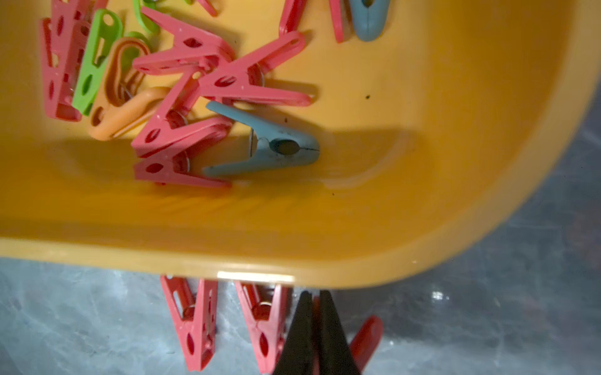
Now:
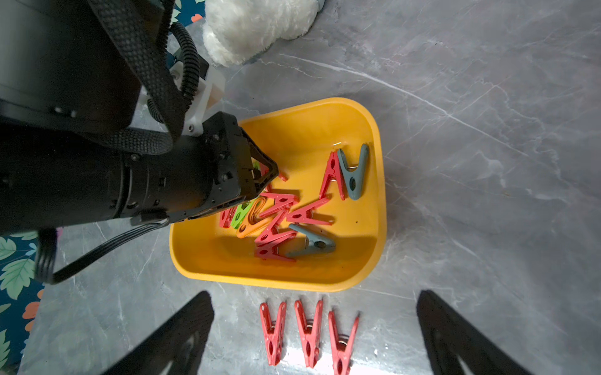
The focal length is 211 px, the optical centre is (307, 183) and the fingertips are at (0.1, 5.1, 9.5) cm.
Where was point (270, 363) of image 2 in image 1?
[192, 367]
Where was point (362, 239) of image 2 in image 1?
[380, 134]
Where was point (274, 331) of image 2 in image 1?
[193, 315]
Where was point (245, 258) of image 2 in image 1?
[121, 183]
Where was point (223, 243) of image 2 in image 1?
[71, 154]
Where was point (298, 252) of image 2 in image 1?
[234, 166]
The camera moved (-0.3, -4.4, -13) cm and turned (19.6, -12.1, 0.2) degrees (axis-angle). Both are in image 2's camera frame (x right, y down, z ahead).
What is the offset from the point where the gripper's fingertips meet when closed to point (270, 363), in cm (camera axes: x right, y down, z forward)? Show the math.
Match in image 1: (192, 367)
Lens distortion: small
Without the rotation = (192, 367) rotated by (-19.6, 12.1, -0.2) degrees = (206, 518)
Shift in y = 518 − 363 = 155 px
Pixels from centre = 518 − 183 = 335 px
Depth = (focal length × move down − pixels from centre × move ahead) ÷ shift = (211 × (-4.4) − 335 × (-13)) ÷ 155 = (-928.4 − (-4355)) ÷ 155 = 3426.6 ÷ 155 = 22.1 cm
Right of the camera ≈ -3.9 cm
Down from the camera ≈ 17.7 cm
From the fingertips = (right, down, depth) − fingertips = (-3.9, 17.7, 22.1) − (0.1, 5.1, 9.5) = (-4.0, 12.6, 12.6) cm
Between the fingers? no
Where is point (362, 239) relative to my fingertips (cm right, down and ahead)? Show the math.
Match in image 1: (380, 134)
Lens distortion: small
Without the rotation = (380, 134) rotated by (-19.6, 12.1, -0.2) degrees = (433, 206)
Shift in x = 433 − 362 = 71 px
Pixels from centre = 433 − 307 = 126 px
Depth = (focal length × move right − pixels from centre × move ahead) ÷ shift = (211 × (-0.3) − 126 × (-13)) ÷ 71 = (-63.3 − (-1638)) ÷ 71 = 1574.7 ÷ 71 = 22.2 cm
Right of the camera ≈ 5.8 cm
Down from the camera ≈ 5.5 cm
From the fingertips = (right, down, depth) − fingertips = (5.8, 5.5, 22.2) − (0.1, 5.1, 9.5) = (5.7, 0.4, 12.7) cm
Between the fingers? no
